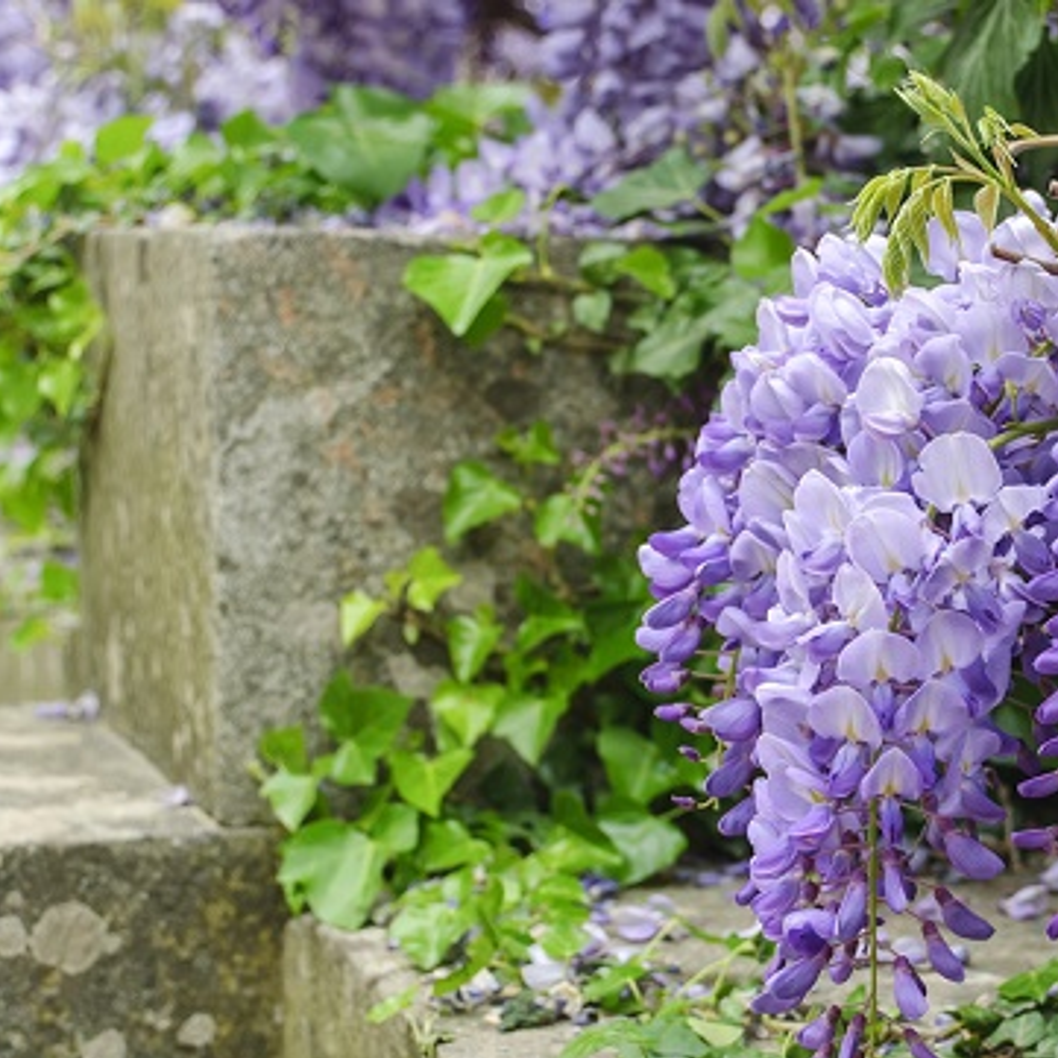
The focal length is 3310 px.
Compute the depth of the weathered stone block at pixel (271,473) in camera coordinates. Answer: Somewhere near 219.8 cm.
